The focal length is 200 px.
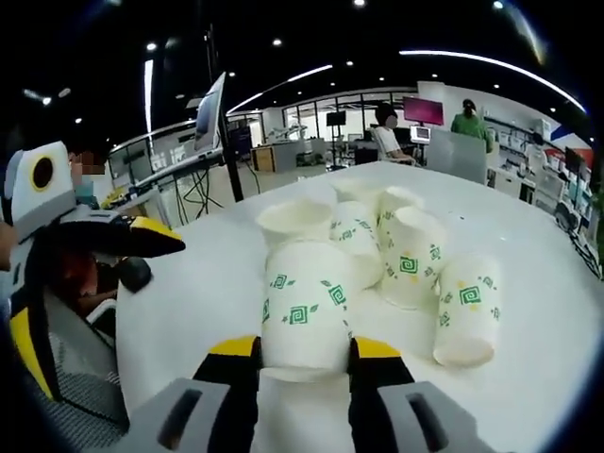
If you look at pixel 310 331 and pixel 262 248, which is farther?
pixel 262 248

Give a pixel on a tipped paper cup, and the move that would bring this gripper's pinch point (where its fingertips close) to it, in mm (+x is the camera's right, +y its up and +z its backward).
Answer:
(305, 320), offset (-10, 17, 34)

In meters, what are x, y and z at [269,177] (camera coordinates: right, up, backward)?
(-0.777, 1.504, -4.376)

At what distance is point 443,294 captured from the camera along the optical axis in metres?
0.135

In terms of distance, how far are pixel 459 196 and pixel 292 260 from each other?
0.601 metres

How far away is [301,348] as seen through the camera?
0.273 ft

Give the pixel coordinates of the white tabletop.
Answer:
[546,321]

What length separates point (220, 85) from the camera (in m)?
0.395

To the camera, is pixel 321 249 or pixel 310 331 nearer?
pixel 310 331

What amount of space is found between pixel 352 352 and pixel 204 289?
207mm

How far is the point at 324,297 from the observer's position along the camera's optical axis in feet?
0.341

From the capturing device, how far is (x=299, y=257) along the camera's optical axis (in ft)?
0.397

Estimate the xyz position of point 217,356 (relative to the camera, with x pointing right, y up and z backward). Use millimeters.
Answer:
(-40, -53, -76)

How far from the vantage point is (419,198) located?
21.0 cm

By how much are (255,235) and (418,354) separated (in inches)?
11.87

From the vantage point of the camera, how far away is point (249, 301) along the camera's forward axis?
207 millimetres

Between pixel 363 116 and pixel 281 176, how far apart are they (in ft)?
9.045

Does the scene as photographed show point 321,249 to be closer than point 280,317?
No

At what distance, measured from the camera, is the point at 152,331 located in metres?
0.165
